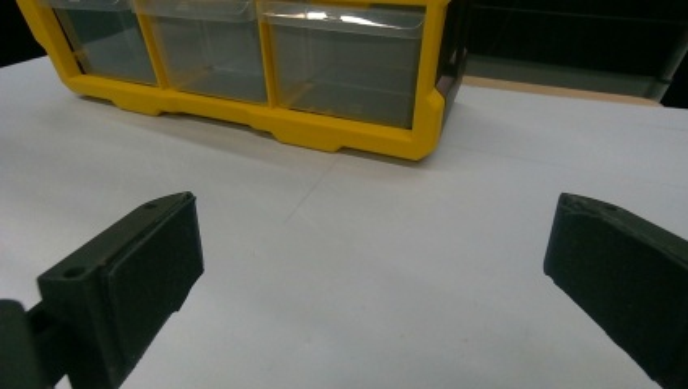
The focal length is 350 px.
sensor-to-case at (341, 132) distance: 0.26 m
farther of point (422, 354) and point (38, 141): point (38, 141)
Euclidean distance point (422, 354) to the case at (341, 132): 0.17 m
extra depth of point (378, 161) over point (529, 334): 0.12 m
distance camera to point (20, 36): 1.11 m
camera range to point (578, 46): 1.29 m
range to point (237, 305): 0.17 m
